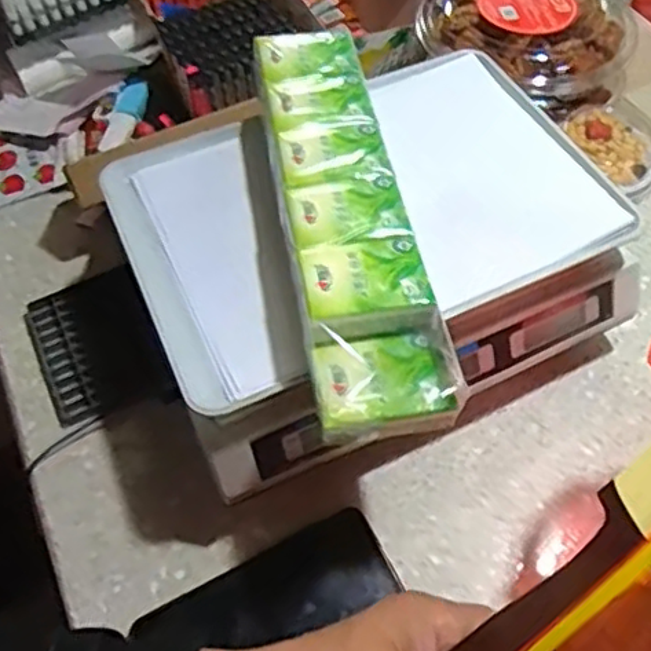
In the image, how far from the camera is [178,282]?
531 mm

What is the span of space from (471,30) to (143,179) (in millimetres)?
342

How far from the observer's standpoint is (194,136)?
602 mm

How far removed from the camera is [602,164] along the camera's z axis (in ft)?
2.038

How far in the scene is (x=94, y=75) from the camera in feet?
2.545

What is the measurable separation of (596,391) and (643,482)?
30.2 cm

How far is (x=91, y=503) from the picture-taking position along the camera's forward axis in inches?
22.48

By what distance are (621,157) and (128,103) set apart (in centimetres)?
46.9

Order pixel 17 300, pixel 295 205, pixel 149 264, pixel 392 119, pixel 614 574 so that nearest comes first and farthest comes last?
pixel 614 574 → pixel 295 205 → pixel 149 264 → pixel 392 119 → pixel 17 300

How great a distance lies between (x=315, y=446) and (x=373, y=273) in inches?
5.24

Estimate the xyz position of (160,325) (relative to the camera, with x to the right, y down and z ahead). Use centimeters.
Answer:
(-10.7, -0.1, 50.9)

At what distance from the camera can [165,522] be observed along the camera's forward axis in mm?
564

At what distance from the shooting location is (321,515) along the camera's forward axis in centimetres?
55.4

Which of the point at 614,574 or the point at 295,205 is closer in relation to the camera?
the point at 614,574

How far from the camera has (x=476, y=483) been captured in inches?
22.36

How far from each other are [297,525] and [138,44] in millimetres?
533

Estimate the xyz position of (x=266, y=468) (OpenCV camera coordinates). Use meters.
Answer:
(-0.037, 0.089, 0.508)

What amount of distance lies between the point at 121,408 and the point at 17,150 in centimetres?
32.0

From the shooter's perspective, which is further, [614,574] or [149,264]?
[149,264]

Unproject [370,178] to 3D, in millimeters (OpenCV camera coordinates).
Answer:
(30, -96, 496)

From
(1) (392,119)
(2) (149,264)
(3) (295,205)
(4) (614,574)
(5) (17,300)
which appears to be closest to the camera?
(4) (614,574)

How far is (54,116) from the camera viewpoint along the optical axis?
29.63 inches

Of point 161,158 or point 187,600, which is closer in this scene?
point 187,600
